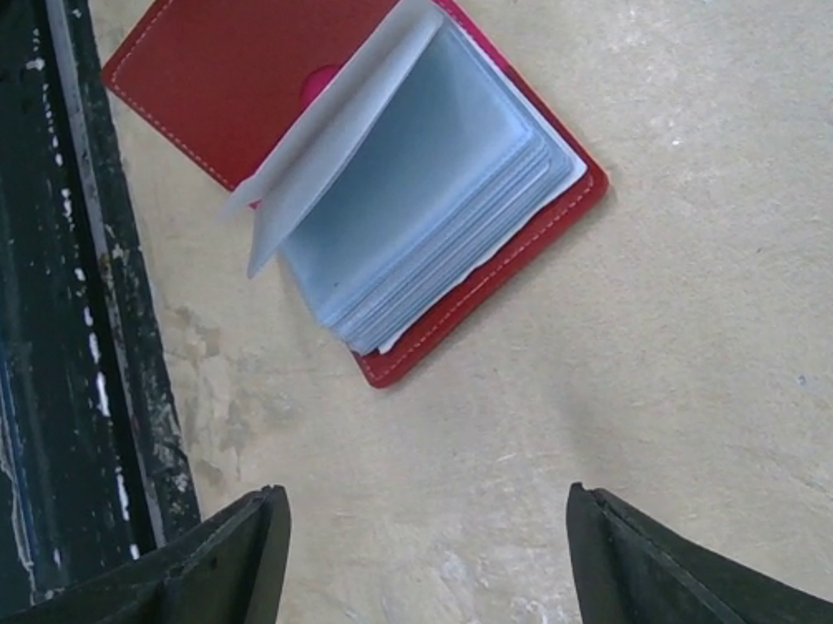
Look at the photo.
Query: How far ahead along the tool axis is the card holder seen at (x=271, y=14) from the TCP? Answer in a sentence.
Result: Looking down the gripper's axis, the fingertips are behind the card holder seen at (x=271, y=14) by 0.161 m.
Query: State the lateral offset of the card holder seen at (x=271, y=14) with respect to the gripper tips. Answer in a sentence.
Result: The lateral shift required before the jaws line up with the card holder seen at (x=271, y=14) is 0.053 m left.
